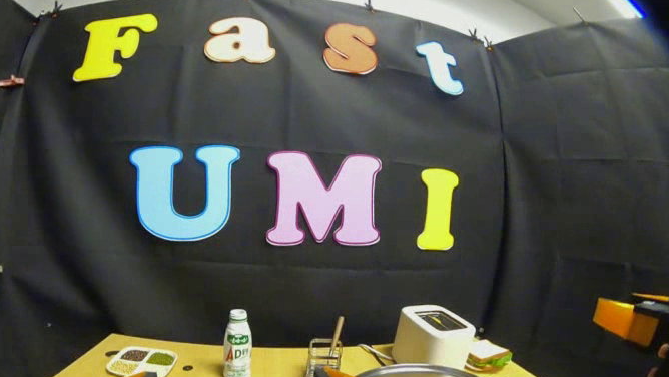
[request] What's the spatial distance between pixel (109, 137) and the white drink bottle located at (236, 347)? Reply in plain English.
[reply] The distance of pixel (109, 137) from the white drink bottle located at (236, 347) is about 80.3 cm.
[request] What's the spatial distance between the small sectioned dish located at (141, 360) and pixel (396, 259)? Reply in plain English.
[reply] The distance of the small sectioned dish located at (141, 360) from pixel (396, 259) is about 81.6 cm.
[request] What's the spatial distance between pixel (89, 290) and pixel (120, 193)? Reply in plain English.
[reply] The distance of pixel (89, 290) from pixel (120, 193) is about 36.2 cm.
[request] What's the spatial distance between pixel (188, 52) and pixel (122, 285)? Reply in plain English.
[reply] The distance of pixel (188, 52) from pixel (122, 285) is about 90.1 cm.
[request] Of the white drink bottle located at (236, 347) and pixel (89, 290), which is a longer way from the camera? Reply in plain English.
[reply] Of the white drink bottle located at (236, 347) and pixel (89, 290), the camera is farther from pixel (89, 290).
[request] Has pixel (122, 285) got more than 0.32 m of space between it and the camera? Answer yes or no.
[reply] Yes.
